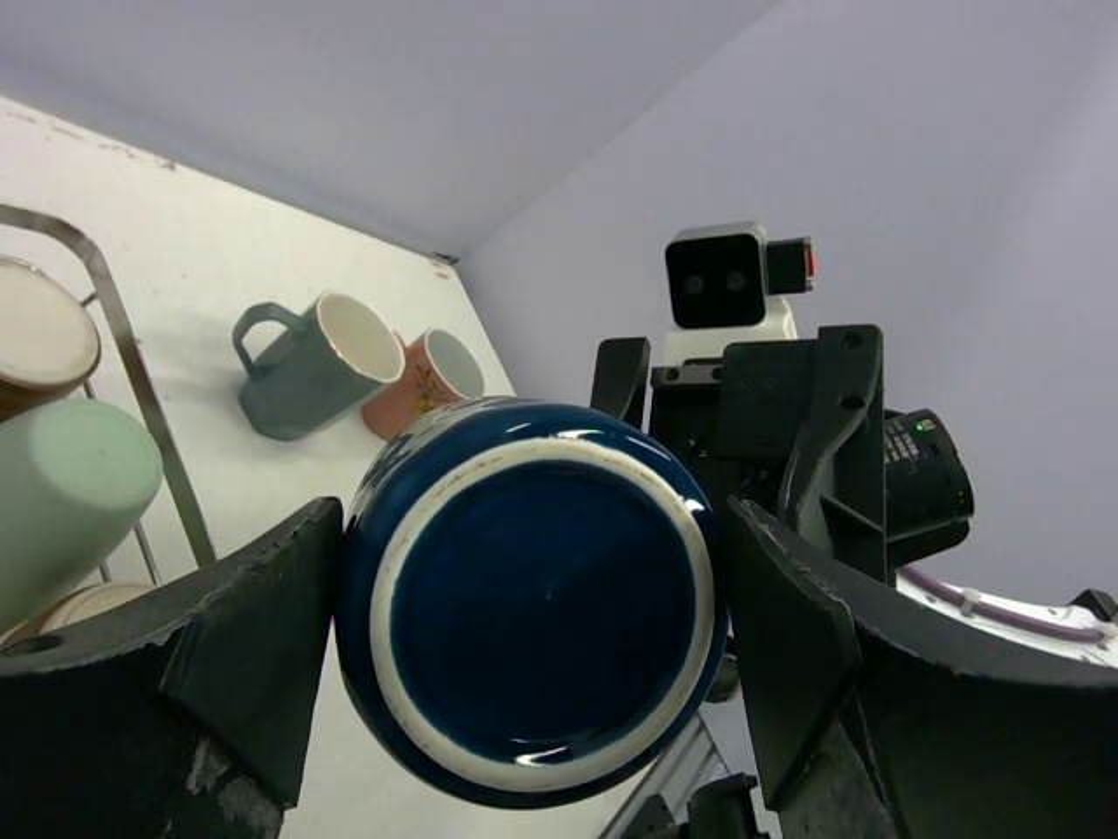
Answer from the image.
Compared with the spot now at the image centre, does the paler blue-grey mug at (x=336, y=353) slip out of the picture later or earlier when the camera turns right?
earlier
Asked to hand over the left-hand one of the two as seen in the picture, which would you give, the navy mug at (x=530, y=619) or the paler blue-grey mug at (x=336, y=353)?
the paler blue-grey mug
